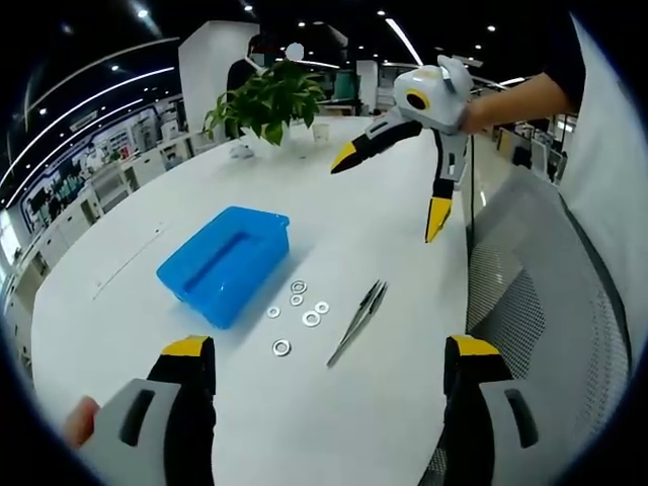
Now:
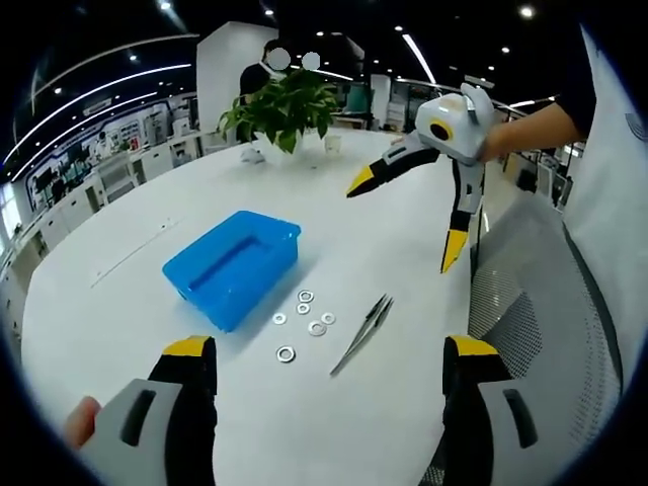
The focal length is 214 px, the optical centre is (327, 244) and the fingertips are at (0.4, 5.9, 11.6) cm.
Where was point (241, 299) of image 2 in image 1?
[234, 295]
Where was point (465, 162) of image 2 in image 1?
[446, 132]
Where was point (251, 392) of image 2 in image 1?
[250, 388]
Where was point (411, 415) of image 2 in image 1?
[412, 401]
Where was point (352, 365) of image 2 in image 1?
[348, 353]
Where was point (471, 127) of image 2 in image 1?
[448, 95]
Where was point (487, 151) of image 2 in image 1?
[469, 120]
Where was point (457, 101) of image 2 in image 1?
[431, 71]
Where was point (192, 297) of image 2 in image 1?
[188, 297]
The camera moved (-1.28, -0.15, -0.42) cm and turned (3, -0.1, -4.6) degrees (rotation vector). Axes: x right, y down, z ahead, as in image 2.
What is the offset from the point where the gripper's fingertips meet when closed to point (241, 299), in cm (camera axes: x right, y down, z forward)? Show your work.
In image 1: (234, 295)
Lens distortion: too large to triangulate
Estimated depth ≈ 21.5 cm
Right of the camera ≈ -9.4 cm
Down from the camera ≈ 6.0 cm
From the fingertips = (right, down, depth) − fingertips = (-9.4, 6.0, 21.5) − (0.4, 5.9, 11.6) = (-9.8, 0.1, 9.9) cm
Between the fingers? no
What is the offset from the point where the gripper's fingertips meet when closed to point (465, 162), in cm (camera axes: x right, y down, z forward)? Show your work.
In image 1: (446, 132)
Lens distortion: too large to triangulate
Estimated depth ≈ 18.8 cm
Right of the camera ≈ 15.1 cm
Down from the camera ≈ -9.0 cm
From the fingertips = (right, down, depth) − fingertips = (15.1, -9.0, 18.8) − (0.4, 5.9, 11.6) = (14.7, -14.9, 7.2) cm
Between the fingers? no
